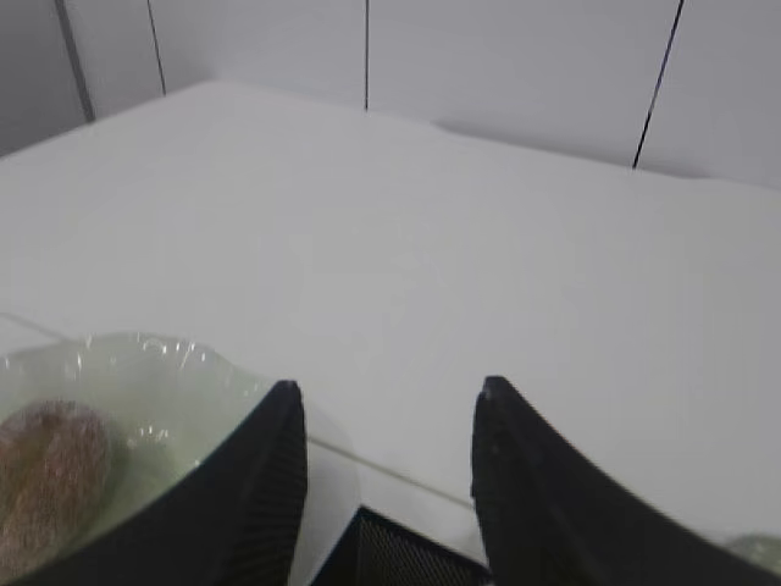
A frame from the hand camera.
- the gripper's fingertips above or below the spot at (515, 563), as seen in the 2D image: Above.
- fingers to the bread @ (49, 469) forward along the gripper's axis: 0.137 metres.
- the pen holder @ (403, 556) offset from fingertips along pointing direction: 0.070 metres.
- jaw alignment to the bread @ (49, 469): 0.166 metres left, then 0.141 metres down.
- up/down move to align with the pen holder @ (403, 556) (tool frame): 0.128 metres down.
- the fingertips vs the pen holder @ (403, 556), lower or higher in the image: Higher.
